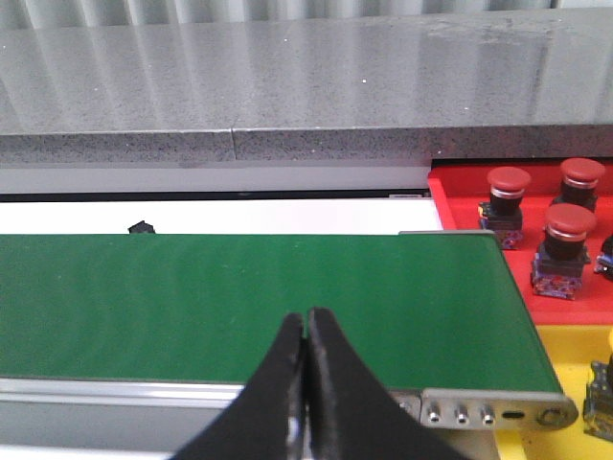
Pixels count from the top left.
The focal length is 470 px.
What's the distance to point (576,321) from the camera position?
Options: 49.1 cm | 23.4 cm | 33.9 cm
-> 33.9 cm
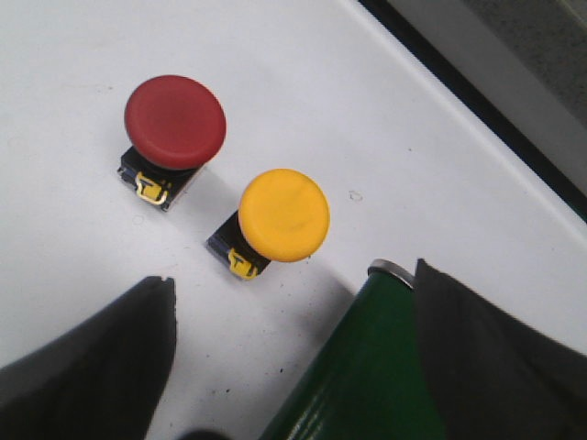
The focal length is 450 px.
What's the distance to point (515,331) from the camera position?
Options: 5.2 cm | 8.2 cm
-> 8.2 cm
